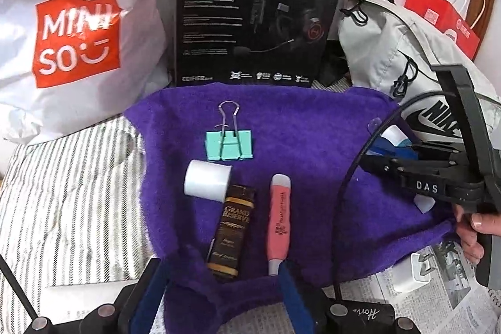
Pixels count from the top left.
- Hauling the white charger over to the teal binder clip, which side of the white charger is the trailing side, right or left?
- Right
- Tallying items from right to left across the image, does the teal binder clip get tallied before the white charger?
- No
